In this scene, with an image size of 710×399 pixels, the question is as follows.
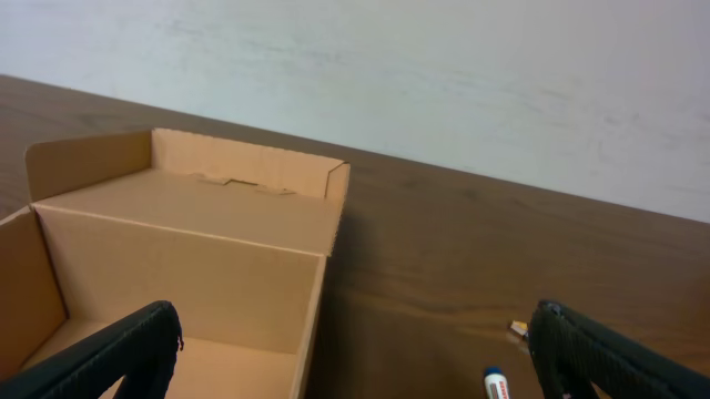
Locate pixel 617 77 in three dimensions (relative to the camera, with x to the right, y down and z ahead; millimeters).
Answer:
(379, -173, 509)

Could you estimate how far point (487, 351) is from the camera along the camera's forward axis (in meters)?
0.301

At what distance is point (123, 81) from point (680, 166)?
941 millimetres

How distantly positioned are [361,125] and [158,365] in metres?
0.551

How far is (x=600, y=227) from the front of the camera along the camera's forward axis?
0.517 metres

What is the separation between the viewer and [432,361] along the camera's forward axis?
28.4 centimetres

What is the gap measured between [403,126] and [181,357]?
463 millimetres

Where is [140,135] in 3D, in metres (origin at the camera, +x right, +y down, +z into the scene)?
(-0.190, -0.056, 0.322)

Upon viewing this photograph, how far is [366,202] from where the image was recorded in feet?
1.571

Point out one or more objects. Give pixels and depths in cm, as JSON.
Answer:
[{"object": "container", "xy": [188, 239], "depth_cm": 22.9}]

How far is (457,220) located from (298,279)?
0.299 metres

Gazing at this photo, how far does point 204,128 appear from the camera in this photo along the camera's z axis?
605mm

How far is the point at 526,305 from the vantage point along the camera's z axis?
35.5cm

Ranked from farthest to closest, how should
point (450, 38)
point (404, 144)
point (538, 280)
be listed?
point (404, 144), point (450, 38), point (538, 280)

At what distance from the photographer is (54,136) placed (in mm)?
500

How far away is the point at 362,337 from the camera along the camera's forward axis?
0.967 feet

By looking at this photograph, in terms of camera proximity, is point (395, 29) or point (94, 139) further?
point (395, 29)

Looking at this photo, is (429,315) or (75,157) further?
(429,315)
